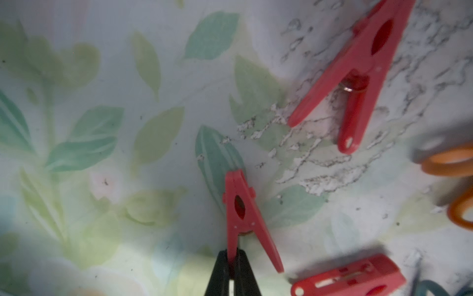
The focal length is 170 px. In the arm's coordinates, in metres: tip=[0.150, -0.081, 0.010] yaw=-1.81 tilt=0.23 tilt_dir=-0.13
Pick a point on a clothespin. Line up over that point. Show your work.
Clothespin: at (358, 69)
Where the gripper would land: (231, 249)
Gap right in the image ≈ 0.051 m
Gap up in the image ≈ 0.088 m
Image right, in the arm's axes = (cos(yaw), sin(yaw)) = (cos(-1.81), sin(-1.81)) = (-0.237, -0.972)
Image up, in the arm's axes = (-sin(yaw), cos(yaw)) = (0.972, -0.237)
Move = gap right × image right + gap up × image up = 0.051 × (-0.237, -0.972) + 0.088 × (0.972, -0.237) = (0.073, -0.070) m
Goal = tip + move = (0.150, -0.081) + (0.073, -0.070) = (0.223, -0.151) m
Length of the move = √(0.073² + (-0.070)²) = 0.101 m
Lined up before the move (within 0.02 m)? 0.101 ≥ 0.02, so no
